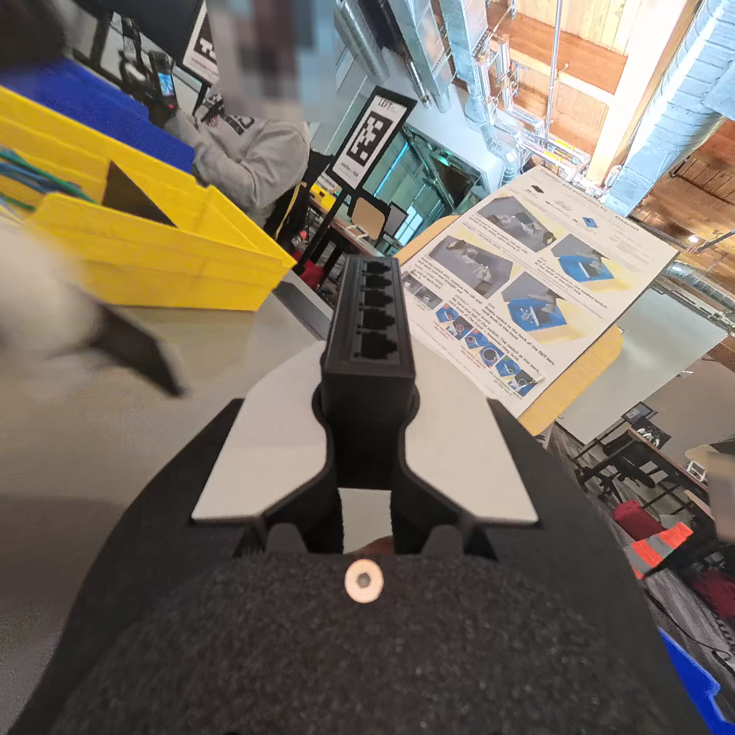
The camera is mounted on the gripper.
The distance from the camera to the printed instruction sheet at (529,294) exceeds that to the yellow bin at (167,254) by 15.5 cm.
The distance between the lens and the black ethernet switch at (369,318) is 9.8 cm.
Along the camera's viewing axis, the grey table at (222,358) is 35.7 cm out.
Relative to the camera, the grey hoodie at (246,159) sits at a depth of 101.6 cm.
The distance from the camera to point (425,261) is 50.1 cm.
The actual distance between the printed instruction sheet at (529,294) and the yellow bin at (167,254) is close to 46.7 cm.
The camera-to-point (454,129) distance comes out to 491.9 cm.
